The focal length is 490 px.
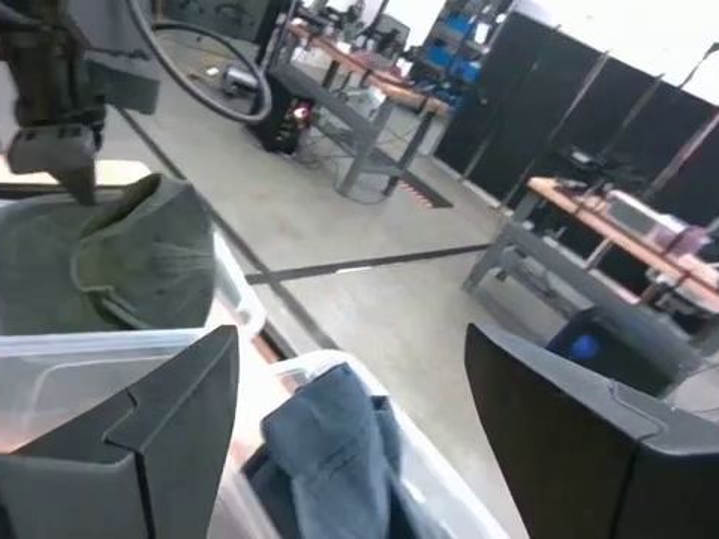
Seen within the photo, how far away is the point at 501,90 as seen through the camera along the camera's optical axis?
15.181ft

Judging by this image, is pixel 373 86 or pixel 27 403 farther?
pixel 373 86

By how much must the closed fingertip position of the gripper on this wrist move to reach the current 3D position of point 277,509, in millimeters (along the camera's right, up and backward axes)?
(-56, -144, -214)

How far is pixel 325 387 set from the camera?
0.35m

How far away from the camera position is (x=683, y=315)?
3194 mm

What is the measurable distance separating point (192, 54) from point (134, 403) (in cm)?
539.7

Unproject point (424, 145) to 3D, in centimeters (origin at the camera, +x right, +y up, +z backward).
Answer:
(68.1, 132.3, -529.6)

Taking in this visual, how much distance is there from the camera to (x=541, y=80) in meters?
4.38

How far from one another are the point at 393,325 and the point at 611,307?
1142mm

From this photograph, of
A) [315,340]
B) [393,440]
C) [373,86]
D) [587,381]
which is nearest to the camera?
[587,381]

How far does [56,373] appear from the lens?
14.72 inches

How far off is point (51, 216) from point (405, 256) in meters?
2.87

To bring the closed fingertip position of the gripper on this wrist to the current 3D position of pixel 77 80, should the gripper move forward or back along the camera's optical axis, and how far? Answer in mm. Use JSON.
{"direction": "forward", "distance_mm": 233}

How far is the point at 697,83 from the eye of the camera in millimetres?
3671

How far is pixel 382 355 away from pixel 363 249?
0.96 m

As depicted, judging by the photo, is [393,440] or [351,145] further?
[351,145]

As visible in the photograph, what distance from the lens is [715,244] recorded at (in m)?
2.77

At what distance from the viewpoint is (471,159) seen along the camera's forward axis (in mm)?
4906

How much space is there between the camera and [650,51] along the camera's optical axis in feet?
12.69

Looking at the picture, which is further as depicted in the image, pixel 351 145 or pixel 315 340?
pixel 351 145

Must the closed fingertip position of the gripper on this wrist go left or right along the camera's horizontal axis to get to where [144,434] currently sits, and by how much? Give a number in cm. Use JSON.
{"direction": "left", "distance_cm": 2.7}

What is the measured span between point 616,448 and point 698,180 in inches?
172.34

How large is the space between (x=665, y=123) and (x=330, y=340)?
3218mm

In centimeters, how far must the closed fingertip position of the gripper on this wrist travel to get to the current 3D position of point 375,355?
215.5

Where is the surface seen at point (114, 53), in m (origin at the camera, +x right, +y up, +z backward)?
(-0.187, 0.166, -0.355)

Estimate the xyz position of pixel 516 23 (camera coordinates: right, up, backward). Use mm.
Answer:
(1391, 2210, -4477)

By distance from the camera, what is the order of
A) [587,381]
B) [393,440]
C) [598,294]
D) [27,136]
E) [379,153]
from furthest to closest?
1. [379,153]
2. [598,294]
3. [393,440]
4. [27,136]
5. [587,381]
